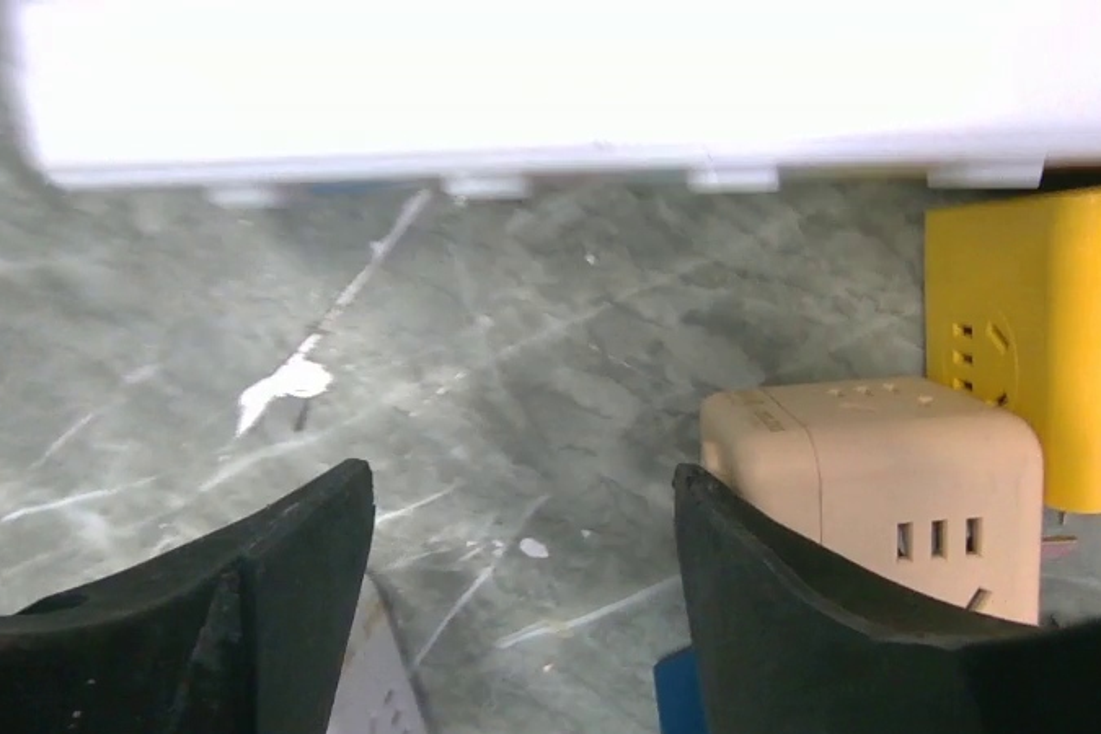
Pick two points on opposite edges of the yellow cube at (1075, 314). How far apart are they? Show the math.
True span ~ 5.7 cm
Edges: (1075, 191), (1075, 511)
Span in pixels = 511 - 191 = 320 px
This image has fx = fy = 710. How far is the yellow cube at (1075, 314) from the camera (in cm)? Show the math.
Distance from the camera = focal length * true span / span in pixels = 710 * 5.7 / 320 = 12.6 cm
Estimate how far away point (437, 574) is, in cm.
20.4
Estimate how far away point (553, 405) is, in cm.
19.2
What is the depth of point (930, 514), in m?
0.13
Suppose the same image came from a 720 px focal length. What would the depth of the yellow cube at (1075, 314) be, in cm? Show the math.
Distance from the camera = focal length * true span / span in pixels = 720 * 5.7 / 320 = 12.8 cm
